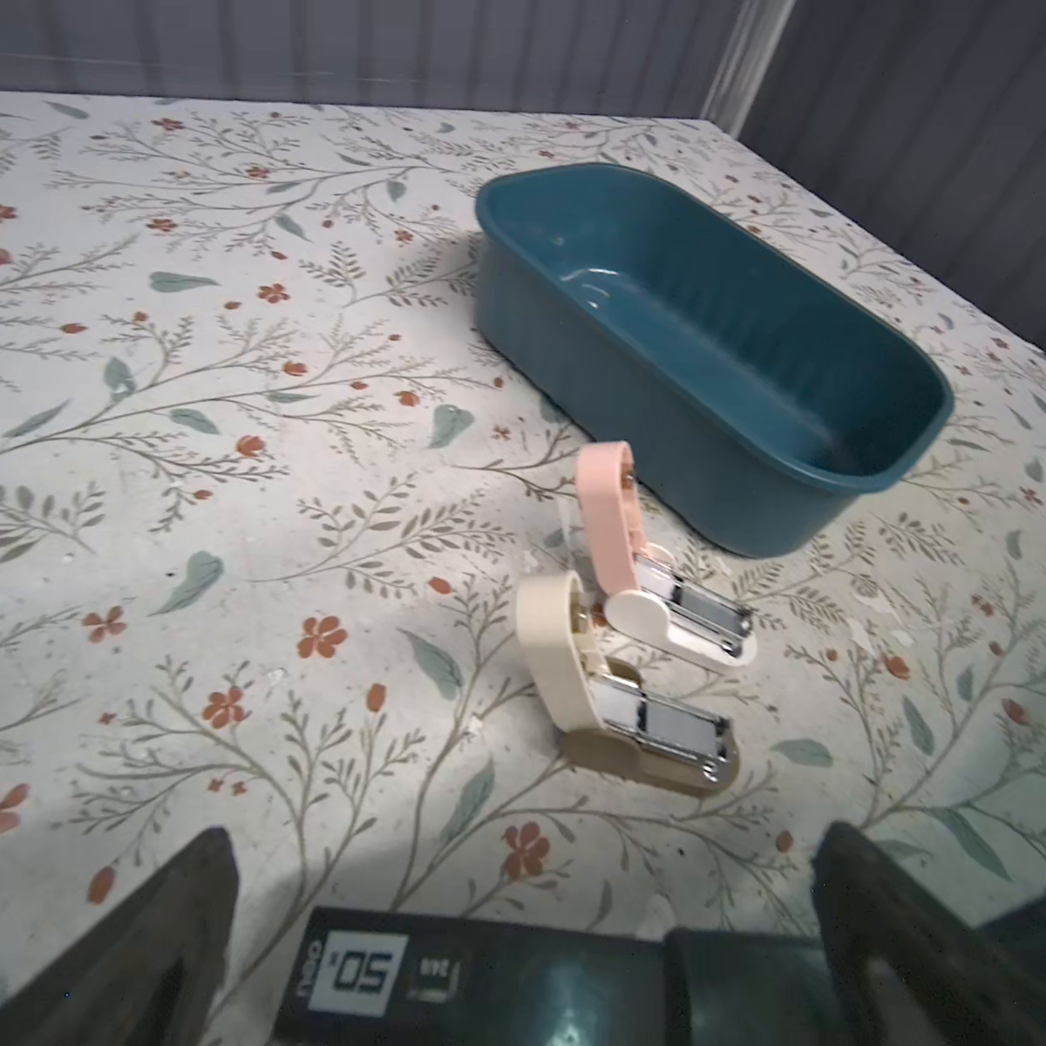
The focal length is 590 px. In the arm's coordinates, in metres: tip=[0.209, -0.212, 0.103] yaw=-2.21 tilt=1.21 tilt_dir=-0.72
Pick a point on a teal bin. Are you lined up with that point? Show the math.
Teal bin: pixel (777, 404)
Going straight down, the gripper lands at: (446, 961)
Offset right in the picture: about 0.184 m
Offset up in the picture: about 0.267 m
Picture right, in the arm's axes = (cos(yaw), sin(yaw)) = (cos(-2.21), sin(-2.21)) = (-0.597, -0.803)
Picture up, in the arm's axes = (-sin(yaw), cos(yaw)) = (0.803, -0.597)
Move = offset right * picture right + offset up * picture up = 0.184 * (-0.597, -0.803) + 0.267 * (0.803, -0.597) = (0.105, -0.307) m
Target = tip + move = (0.209, -0.212) + (0.105, -0.307) = (0.314, -0.519) m
Distance to move = sqrt(0.105^2 + (-0.307)^2) = 0.324 m
Lined up (within 0.02 m)? 0.324 >= 0.02, so no
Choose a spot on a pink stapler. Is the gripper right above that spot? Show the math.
Pink stapler: pixel (666, 612)
Going straight down, the gripper lands at: (446, 961)
Offset right in the picture: about 0.073 m
Offset up in the picture: about 0.101 m
Picture right, in the arm's axes = (cos(yaw), sin(yaw)) = (cos(-2.21), sin(-2.21)) = (-0.597, -0.803)
Picture up, in the arm's axes = (-sin(yaw), cos(yaw)) = (0.803, -0.597)
Move = offset right * picture right + offset up * picture up = 0.073 * (-0.597, -0.803) + 0.101 * (0.803, -0.597) = (0.038, -0.119) m
Target = tip + move = (0.209, -0.212) + (0.038, -0.119) = (0.247, -0.331) m
Distance to move = sqrt(0.038^2 + (-0.119)^2) = 0.125 m
Lined up (within 0.02 m)? 0.125 >= 0.02, so no
